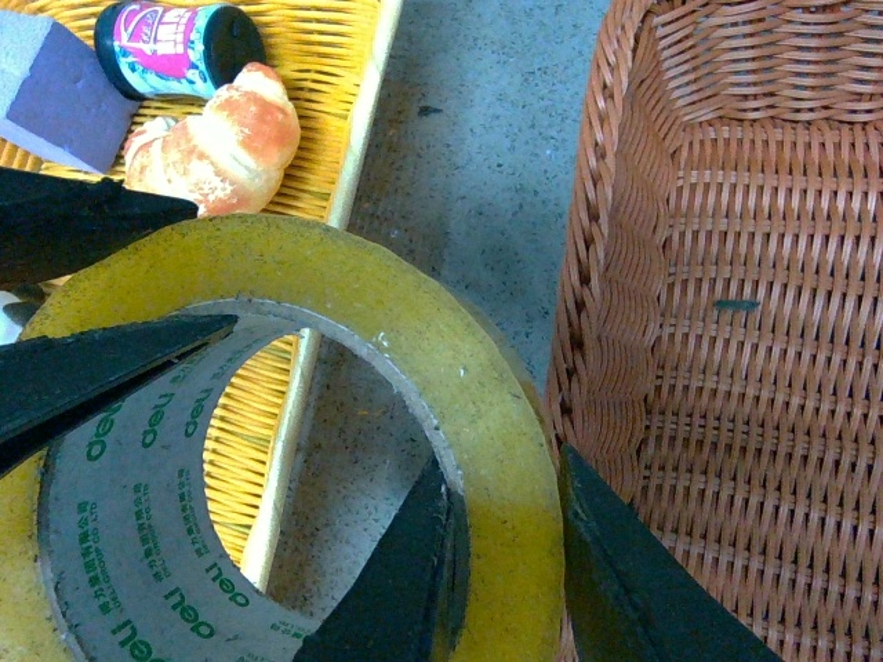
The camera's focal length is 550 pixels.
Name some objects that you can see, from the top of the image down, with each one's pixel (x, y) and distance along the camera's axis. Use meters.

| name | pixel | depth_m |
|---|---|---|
| dark bottle | [145, 48] | 0.286 |
| yellow woven basket | [330, 57] | 0.296 |
| purple block | [64, 109] | 0.297 |
| brown wicker basket | [718, 348] | 0.220 |

